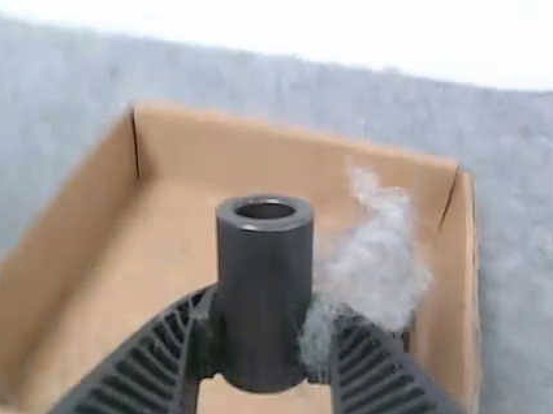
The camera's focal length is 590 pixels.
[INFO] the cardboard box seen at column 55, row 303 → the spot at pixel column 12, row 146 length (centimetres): 13.0
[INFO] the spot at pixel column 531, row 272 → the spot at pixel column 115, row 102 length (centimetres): 27.6
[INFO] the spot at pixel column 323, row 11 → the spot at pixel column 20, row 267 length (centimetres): 30.8
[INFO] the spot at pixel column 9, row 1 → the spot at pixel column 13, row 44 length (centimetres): 7.5
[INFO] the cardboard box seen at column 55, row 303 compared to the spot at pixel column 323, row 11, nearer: cardboard box seen at column 55, row 303
